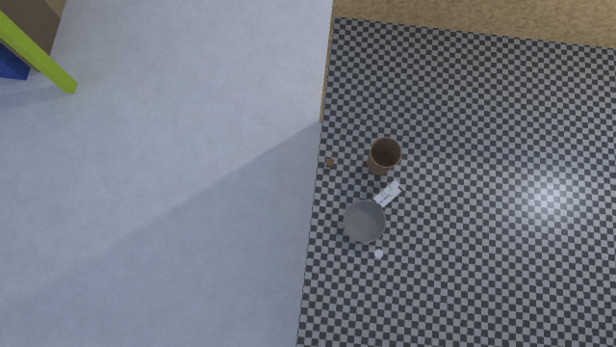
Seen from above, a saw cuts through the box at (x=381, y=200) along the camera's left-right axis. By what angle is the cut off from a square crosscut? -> About 46°
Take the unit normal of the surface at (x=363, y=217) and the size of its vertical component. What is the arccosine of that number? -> About 0°
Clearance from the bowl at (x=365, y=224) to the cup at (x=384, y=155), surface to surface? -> About 78mm
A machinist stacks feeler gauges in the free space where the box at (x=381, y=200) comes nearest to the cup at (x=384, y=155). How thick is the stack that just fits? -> About 27mm
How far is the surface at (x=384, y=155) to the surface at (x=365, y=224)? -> About 196mm
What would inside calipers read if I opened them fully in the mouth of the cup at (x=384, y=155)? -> About 76mm
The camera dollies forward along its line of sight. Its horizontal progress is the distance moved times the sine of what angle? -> About 15°
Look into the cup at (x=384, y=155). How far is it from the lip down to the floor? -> About 97mm
